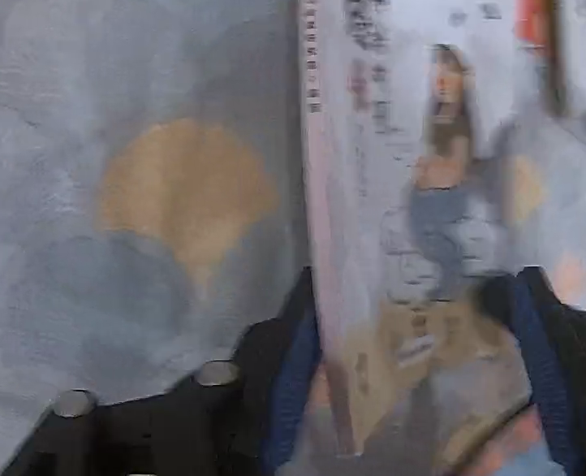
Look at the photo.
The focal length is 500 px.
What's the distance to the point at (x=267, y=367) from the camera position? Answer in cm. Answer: About 9.0 cm
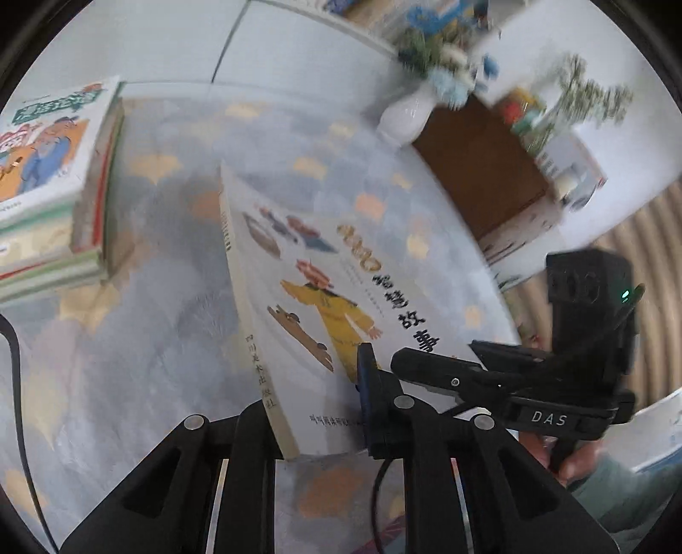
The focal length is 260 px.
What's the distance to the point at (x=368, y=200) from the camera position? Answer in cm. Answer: About 34.5 cm
